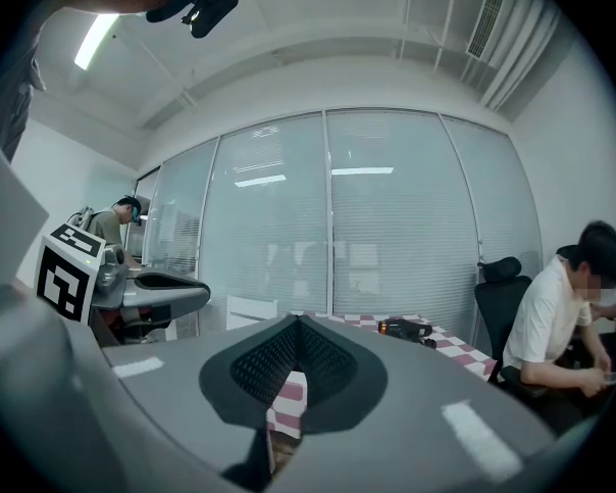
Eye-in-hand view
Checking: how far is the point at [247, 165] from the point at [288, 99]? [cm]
84.7 cm
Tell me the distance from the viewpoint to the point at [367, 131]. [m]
0.988 m
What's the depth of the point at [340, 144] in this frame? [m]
1.020 m
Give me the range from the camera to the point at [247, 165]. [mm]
1132 mm
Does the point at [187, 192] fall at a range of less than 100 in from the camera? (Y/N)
Y
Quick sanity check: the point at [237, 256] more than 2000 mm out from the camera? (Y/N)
N
